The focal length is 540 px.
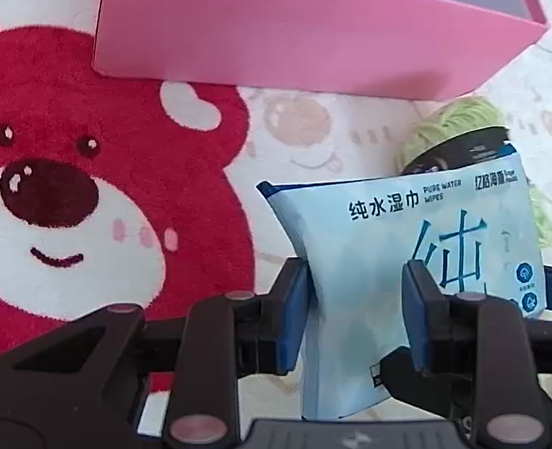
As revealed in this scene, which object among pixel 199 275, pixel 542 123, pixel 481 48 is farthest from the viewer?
pixel 542 123

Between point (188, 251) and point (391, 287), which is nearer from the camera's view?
point (391, 287)

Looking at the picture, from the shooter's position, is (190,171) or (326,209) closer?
(326,209)

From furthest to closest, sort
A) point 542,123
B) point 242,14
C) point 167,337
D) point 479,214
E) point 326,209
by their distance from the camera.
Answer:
point 542,123 → point 242,14 → point 479,214 → point 326,209 → point 167,337

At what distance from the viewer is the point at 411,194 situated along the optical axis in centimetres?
16.5

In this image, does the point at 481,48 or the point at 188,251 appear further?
the point at 481,48

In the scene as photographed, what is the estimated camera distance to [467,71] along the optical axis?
361 mm

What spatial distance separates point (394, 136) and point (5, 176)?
26.2 cm

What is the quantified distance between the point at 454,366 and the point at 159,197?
0.223 meters

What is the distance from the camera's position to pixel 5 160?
0.882 feet

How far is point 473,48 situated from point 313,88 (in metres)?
0.113

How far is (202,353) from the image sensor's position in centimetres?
8.7

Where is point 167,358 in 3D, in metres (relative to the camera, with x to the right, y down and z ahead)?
(-0.021, 0.026, 0.101)

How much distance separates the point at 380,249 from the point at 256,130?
0.197 metres

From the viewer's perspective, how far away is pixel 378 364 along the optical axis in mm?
160

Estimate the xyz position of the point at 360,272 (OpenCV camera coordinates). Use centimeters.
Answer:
(2.4, 1.4, 15.6)

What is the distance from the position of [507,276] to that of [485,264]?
14mm

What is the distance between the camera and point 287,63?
325mm

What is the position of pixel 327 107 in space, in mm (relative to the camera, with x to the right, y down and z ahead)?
(35, -81, 366)

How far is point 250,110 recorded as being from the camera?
34.3 centimetres

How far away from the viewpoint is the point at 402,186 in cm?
16.4

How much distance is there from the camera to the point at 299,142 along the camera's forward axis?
34.9cm

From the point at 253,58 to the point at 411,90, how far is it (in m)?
0.129
